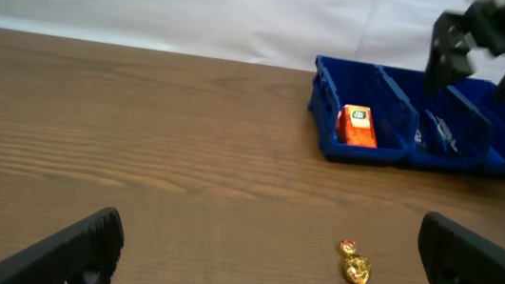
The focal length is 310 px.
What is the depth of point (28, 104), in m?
0.399
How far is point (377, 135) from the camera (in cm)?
42.8
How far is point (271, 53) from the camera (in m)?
0.594
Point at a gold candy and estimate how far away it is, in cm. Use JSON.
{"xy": [357, 264], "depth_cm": 26.2}
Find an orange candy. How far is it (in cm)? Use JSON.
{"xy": [354, 123], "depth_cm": 39.2}
